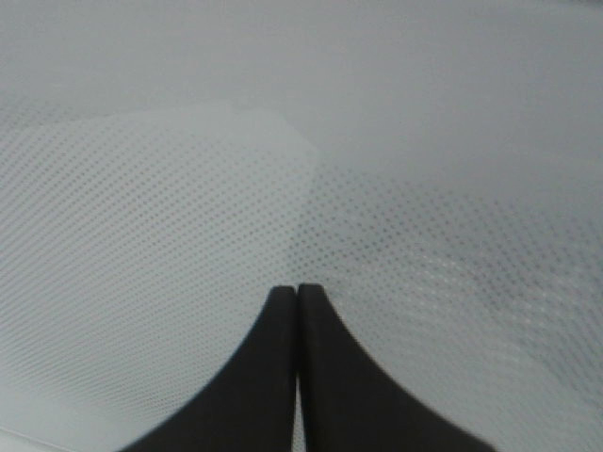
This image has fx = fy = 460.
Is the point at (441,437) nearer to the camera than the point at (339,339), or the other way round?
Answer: It's the point at (441,437).
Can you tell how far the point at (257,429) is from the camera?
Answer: Depth: 62 mm.
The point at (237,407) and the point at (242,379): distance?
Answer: Around 9 mm.
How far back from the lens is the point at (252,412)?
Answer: 67 mm.
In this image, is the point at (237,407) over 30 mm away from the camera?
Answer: yes
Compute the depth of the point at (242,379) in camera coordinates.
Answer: About 77 mm.
